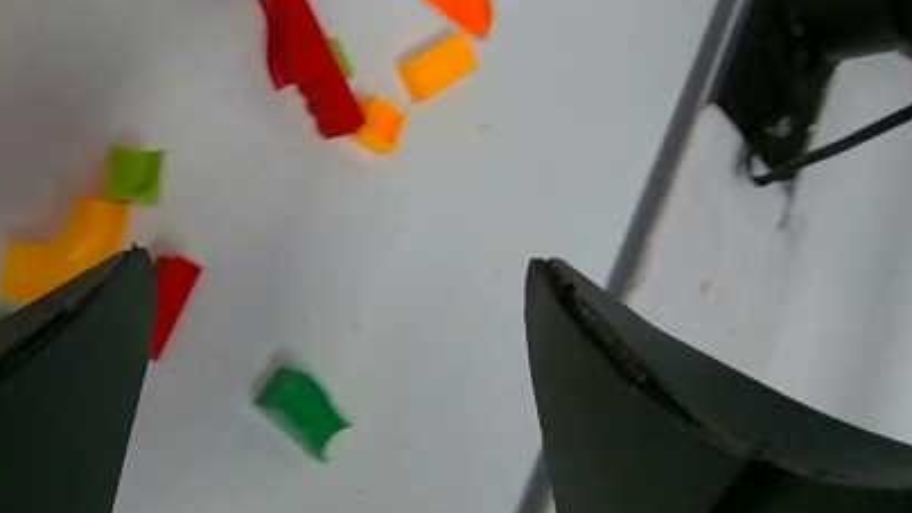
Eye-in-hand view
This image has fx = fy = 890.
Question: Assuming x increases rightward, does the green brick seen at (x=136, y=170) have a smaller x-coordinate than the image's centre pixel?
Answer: yes

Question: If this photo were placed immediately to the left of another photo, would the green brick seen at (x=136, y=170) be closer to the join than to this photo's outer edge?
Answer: no

